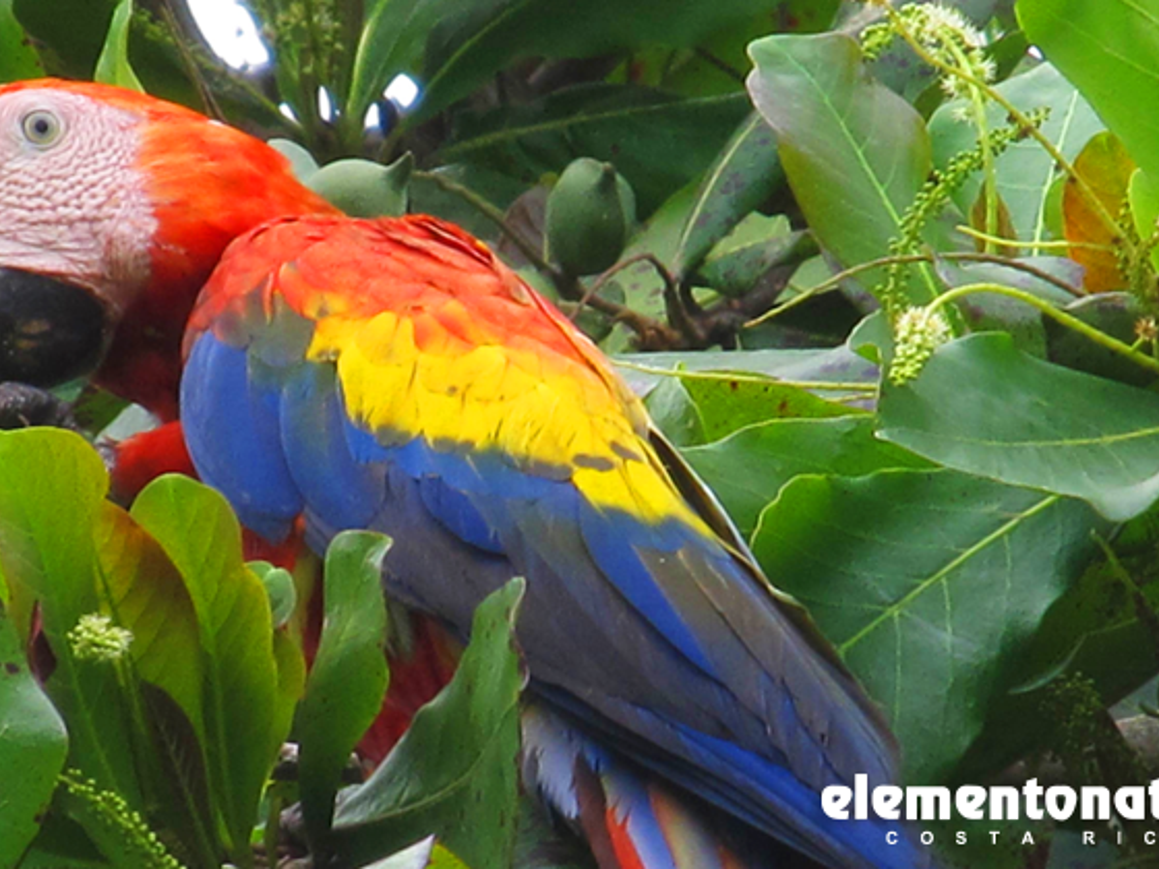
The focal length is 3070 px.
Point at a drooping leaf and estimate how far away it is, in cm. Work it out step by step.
Pixel: (222, 640)
Opposite edges: (189, 478), (247, 843)
Apparent size = sqrt((247 - 189)**2 + (843 - 478)**2) = 370 px
Physical size ~ 9.9 cm
Depth = focal length * physical size / apparent size = 3070 * 9.9 / 370 = 82.1 cm
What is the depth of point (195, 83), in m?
1.25
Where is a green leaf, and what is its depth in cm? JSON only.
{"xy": [1052, 425], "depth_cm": 89.5}
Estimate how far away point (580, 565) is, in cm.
96.8
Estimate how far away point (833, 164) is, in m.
0.99
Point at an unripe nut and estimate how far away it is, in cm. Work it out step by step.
Pixel: (588, 218)
Opposite edges: (576, 274), (601, 162)
Apparent size = sqrt((601 - 576)**2 + (274 - 162)**2) = 115 px
Physical size ~ 4.2 cm
Depth = focal length * physical size / apparent size = 3070 * 4.2 / 115 = 112.1 cm
